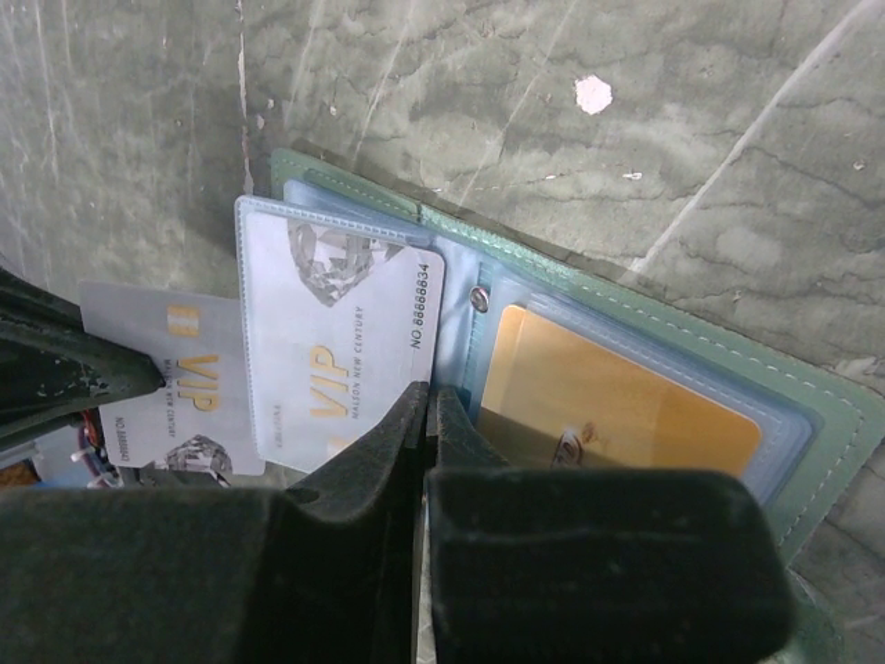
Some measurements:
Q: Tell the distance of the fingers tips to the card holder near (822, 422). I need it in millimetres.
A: About 88 millimetres.
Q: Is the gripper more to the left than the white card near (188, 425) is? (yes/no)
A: No.
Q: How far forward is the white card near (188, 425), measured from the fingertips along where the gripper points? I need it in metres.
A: About 0.009 metres.
